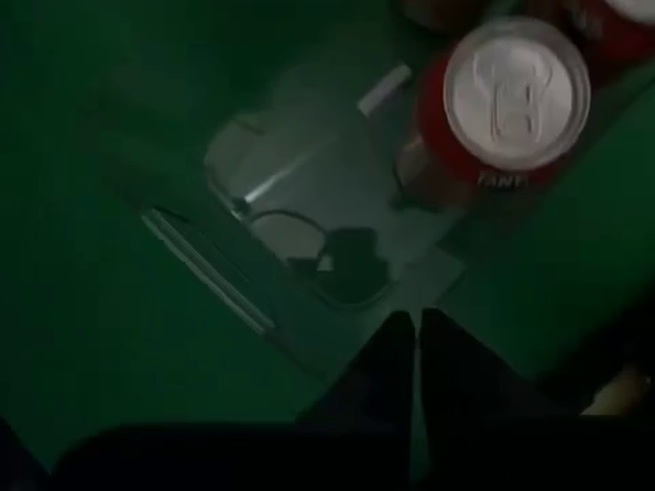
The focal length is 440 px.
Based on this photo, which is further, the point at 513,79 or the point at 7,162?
the point at 7,162

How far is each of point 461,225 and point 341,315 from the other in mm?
98

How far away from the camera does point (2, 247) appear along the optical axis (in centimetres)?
30.8

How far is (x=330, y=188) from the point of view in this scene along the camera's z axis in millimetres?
290

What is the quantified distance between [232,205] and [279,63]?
3.83 inches

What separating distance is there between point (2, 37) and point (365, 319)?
0.988ft

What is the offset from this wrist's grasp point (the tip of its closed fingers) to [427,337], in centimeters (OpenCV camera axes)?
(0.1, -0.1, -2.1)

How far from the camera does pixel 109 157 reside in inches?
11.90

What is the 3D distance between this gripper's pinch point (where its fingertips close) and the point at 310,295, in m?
0.187

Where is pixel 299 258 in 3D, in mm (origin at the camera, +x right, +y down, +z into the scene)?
(-17, 8, 292)

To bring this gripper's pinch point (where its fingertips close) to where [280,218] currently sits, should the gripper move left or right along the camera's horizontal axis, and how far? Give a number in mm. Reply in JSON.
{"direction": "left", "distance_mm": 49}

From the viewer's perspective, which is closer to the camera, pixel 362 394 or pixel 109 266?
pixel 362 394

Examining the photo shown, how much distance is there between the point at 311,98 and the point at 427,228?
113 mm

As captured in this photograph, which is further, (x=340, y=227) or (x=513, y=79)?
(x=340, y=227)

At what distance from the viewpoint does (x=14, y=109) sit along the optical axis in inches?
12.07

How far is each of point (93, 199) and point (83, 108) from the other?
0.198 feet

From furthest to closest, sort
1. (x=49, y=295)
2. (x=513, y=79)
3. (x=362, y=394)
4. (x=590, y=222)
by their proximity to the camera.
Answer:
1. (x=49, y=295)
2. (x=590, y=222)
3. (x=513, y=79)
4. (x=362, y=394)

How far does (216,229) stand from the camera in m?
0.297

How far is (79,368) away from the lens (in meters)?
0.305

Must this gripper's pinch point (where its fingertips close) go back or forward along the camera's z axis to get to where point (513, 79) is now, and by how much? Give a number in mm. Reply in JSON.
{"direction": "forward", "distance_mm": 62}

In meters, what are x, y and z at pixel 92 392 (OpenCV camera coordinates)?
(-0.155, 0.097, 0.304)

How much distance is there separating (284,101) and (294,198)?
0.064m

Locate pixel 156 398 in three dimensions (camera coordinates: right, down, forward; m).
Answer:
(-0.112, 0.101, 0.301)

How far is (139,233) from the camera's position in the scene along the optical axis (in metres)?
0.301

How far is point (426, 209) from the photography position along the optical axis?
28.5 centimetres

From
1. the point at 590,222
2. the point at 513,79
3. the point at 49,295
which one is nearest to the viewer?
the point at 513,79

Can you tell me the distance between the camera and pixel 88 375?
0.999 ft
